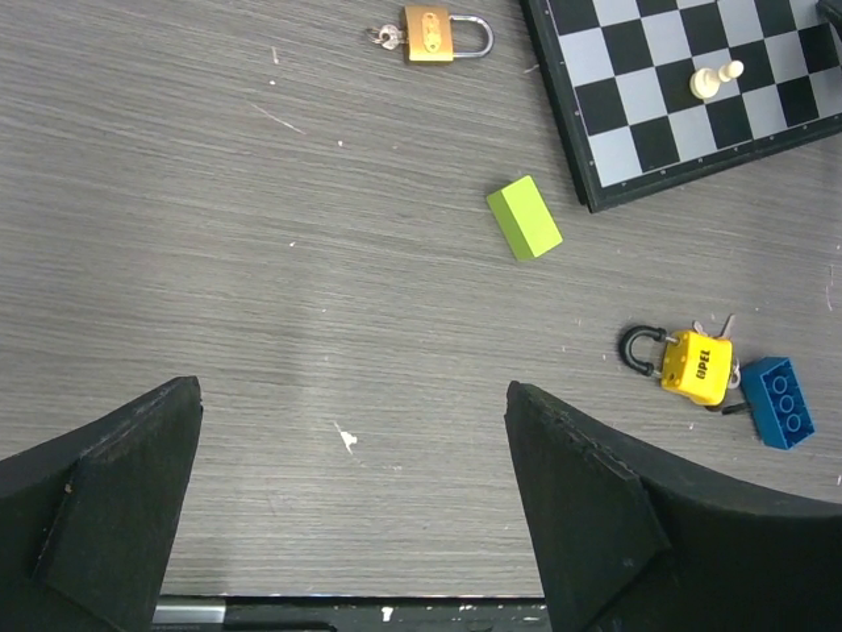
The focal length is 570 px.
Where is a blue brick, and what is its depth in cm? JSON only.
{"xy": [770, 385], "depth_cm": 42.5}
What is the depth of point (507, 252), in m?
0.393
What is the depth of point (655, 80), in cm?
40.4
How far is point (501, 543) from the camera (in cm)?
38.7
